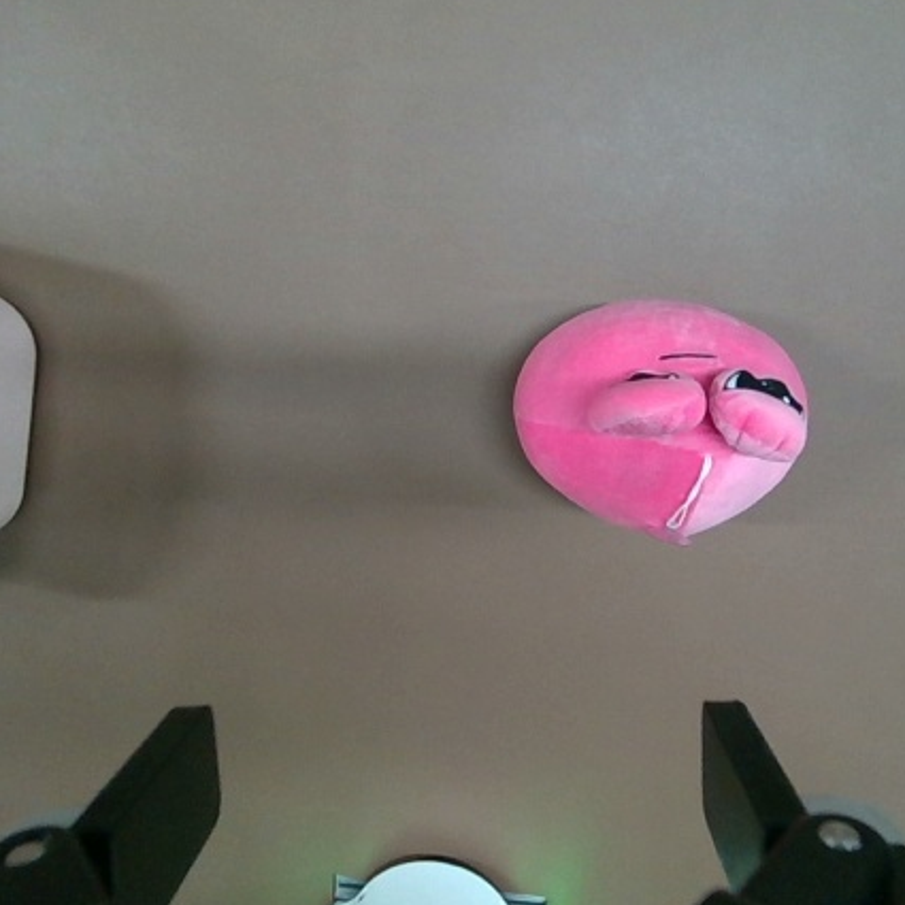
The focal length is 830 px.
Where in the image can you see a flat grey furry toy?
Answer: I don't see any flat grey furry toy in this image.
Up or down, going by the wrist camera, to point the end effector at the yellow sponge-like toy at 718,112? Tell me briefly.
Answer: I can't see the yellow sponge-like toy here.
